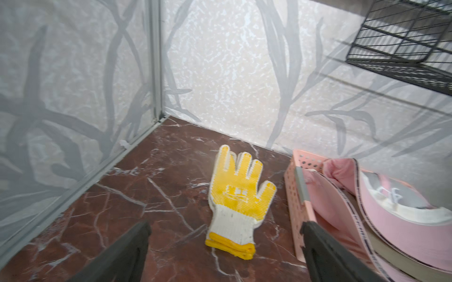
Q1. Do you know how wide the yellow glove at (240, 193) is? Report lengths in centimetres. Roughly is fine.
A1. 12

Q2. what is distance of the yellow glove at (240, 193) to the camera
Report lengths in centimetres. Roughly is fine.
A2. 33

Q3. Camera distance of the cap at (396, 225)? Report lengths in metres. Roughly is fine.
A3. 0.27

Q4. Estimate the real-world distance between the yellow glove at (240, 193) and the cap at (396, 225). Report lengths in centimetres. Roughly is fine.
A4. 26

